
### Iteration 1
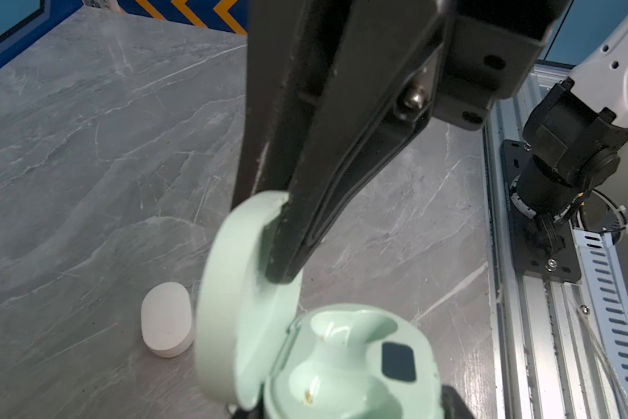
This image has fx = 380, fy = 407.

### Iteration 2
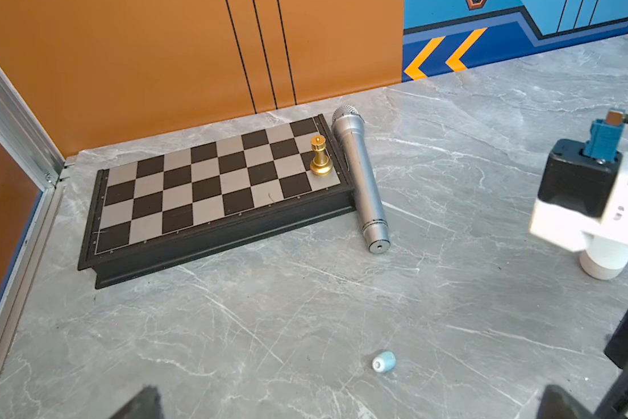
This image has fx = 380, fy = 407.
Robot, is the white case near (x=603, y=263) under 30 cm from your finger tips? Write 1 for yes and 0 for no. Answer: 0
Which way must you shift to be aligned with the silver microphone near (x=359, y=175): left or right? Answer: right
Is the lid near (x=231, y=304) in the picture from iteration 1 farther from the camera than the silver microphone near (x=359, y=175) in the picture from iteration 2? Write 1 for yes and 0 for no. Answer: 0
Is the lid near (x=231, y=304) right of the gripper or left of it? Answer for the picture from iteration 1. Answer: left
